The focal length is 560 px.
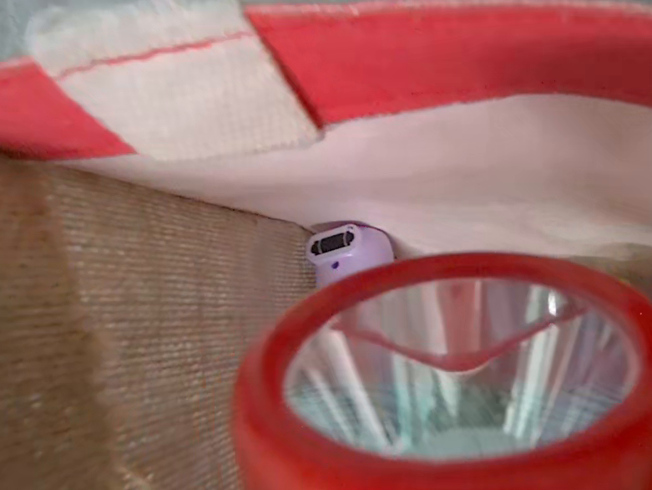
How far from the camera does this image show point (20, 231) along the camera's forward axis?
0.132m

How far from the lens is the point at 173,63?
0.337ft

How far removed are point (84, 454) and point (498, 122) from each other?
104 mm

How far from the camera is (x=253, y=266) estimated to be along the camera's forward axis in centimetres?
19.4

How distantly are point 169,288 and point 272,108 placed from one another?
0.224ft

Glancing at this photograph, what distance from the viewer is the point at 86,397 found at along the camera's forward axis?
0.436ft

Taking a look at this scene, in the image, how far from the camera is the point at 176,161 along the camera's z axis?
127 millimetres

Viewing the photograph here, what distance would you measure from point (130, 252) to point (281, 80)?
69 millimetres

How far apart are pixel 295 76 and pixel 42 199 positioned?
0.214ft

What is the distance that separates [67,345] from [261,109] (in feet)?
0.208

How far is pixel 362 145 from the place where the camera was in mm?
123

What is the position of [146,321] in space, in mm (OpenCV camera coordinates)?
(-40, 17, 151)

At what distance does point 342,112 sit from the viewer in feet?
0.358

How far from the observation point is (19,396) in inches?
4.85

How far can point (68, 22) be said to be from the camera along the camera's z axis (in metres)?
0.104

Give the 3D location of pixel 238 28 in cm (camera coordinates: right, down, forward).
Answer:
(-1.2, -3.1, 9.5)

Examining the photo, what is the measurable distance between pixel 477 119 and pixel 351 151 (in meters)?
0.033

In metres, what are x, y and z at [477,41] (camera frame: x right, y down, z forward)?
(0.023, -0.028, 0.082)
